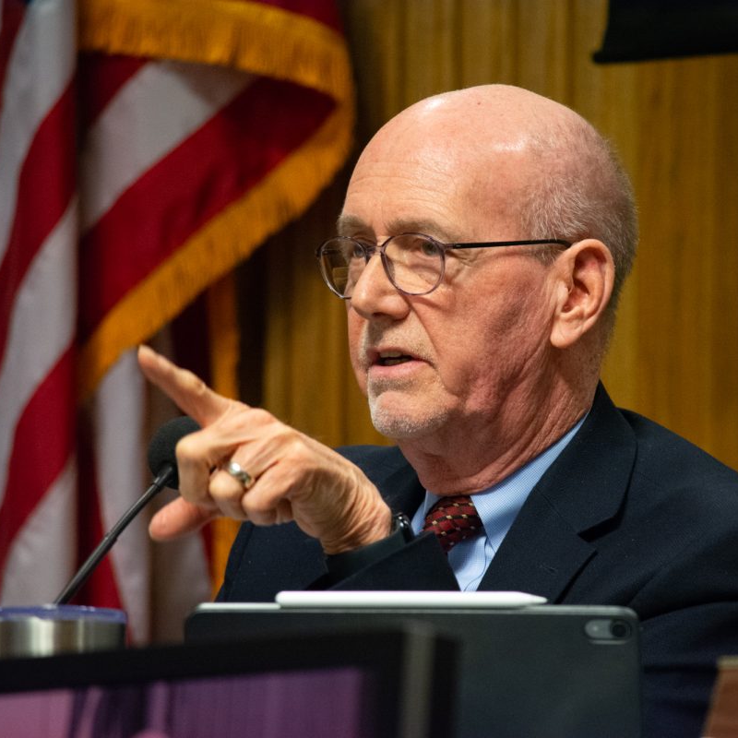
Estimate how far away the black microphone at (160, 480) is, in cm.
348.0
